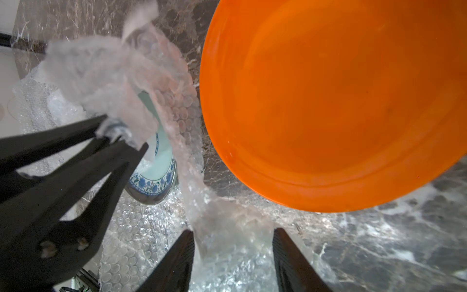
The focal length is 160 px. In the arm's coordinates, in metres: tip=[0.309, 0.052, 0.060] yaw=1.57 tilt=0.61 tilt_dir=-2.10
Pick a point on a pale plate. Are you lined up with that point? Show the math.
Pale plate: at (161, 161)
Where the gripper would land if it went straight down: (265, 199)
Error right in the picture ≈ -0.130 m
Error up in the picture ≈ 0.013 m
Picture right, in the arm's axes = (cos(yaw), sin(yaw)) = (cos(1.57), sin(1.57)) = (0.001, 1.000)
Picture up, in the arm's axes = (-sin(yaw), cos(yaw)) = (-1.000, 0.001)
Move = error right · picture right + error up · picture up = -0.130 · (0.001, 1.000) + 0.013 · (-1.000, 0.001) = (-0.013, -0.130) m
Target = tip + move = (0.309, 0.052) + (-0.013, -0.130) = (0.296, -0.078) m
Distance to move = √((-0.013)² + (-0.130)²) = 0.131 m
Lined up (within 0.02 m)? 0.131 ≥ 0.02, so no
